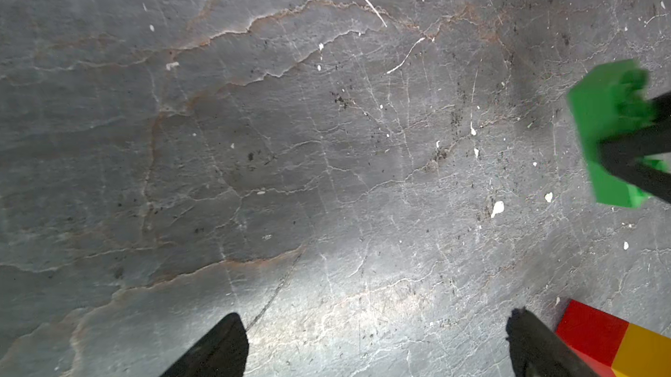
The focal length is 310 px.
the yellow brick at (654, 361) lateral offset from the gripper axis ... Right by 6 inches
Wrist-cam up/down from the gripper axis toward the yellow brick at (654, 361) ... Down
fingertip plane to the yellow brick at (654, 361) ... 2 inches
